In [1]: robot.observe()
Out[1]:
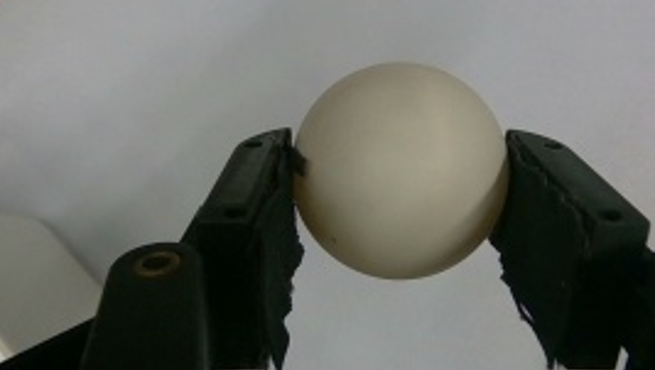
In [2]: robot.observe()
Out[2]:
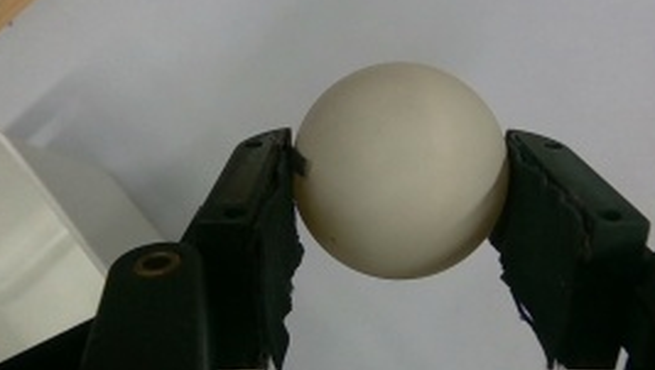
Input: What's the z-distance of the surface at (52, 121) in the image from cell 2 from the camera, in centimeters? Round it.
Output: The surface at (52, 121) in the image from cell 2 sits about 30cm away.
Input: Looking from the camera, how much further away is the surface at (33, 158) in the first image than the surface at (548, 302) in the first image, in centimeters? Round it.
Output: 20cm, approximately.
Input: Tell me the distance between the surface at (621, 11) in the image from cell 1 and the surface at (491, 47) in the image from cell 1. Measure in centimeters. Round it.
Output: Around 7cm, point to point.
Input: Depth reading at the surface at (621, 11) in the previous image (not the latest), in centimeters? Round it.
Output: Looks like 26cm.
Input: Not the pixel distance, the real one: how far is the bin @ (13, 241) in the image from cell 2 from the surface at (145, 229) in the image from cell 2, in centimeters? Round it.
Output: Around 8cm, point to point.
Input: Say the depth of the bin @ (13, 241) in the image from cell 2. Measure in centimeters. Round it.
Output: The camera is 29cm from the bin @ (13, 241) in the image from cell 2.
